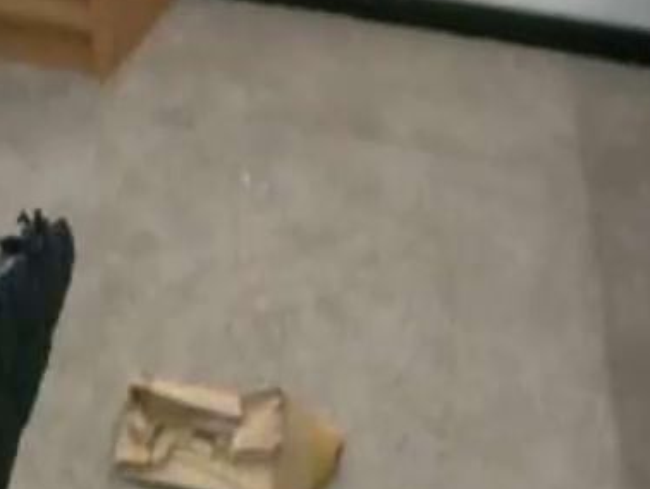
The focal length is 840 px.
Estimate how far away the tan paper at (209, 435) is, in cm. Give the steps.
Physical span ≈ 17.5 cm
Edges: (121, 415), (336, 464)
Apparent span = √((336 - 121)² + (464 - 415)²) = 221 px
Distance = focal length × physical span / apparent span = 840 × 17.5 / 221 = 66.5 cm
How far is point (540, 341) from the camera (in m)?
0.859
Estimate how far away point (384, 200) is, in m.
1.033
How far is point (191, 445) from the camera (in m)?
0.670
